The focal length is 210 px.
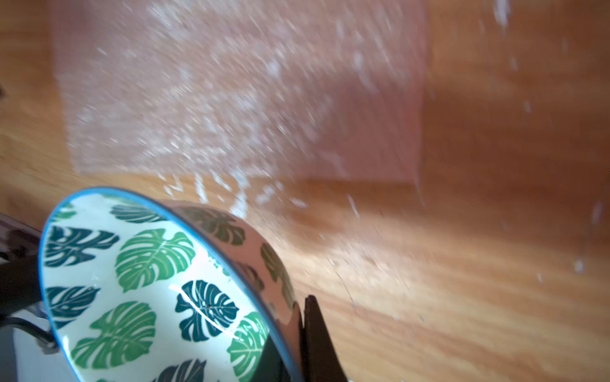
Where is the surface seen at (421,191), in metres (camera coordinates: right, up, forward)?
(0.089, -0.003, 0.155)

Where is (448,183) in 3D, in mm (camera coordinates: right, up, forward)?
(105, 2, 150)

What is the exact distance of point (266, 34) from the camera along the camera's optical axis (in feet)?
0.560

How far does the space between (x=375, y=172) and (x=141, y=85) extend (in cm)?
23.6

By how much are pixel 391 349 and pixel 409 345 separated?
0.014 metres

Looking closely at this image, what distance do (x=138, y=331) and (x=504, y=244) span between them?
233mm

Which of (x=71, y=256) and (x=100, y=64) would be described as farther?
(x=100, y=64)

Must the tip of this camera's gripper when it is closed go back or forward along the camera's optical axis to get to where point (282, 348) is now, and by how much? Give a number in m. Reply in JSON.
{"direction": "back", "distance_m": 0.035}

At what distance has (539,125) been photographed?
0.433 feet

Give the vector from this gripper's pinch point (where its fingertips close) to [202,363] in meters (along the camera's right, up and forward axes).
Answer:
(-0.055, -0.042, 0.025)

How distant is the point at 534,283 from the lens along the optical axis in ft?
0.468

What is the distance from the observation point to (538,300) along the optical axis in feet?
0.470

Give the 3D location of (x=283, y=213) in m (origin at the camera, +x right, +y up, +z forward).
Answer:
(-0.014, -0.021, 0.189)

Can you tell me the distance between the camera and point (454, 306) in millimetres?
158

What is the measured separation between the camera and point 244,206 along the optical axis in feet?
0.654

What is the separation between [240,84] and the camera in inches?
7.20

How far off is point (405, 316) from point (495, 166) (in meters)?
0.121

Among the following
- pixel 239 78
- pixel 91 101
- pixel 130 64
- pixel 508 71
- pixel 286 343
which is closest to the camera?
pixel 286 343

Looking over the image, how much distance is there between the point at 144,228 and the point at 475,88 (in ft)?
0.707

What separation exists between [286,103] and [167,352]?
171 millimetres

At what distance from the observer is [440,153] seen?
0.149 m

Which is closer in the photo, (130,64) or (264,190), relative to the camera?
(264,190)

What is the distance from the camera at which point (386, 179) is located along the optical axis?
0.528 feet

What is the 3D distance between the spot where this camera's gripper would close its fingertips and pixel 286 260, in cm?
10.0

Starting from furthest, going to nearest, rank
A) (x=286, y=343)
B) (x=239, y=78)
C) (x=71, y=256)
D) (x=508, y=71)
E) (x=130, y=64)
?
(x=130, y=64), (x=239, y=78), (x=508, y=71), (x=71, y=256), (x=286, y=343)

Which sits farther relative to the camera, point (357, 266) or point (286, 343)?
point (357, 266)

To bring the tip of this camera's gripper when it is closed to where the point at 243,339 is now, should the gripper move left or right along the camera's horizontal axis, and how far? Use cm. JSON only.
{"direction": "left", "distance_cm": 3.2}
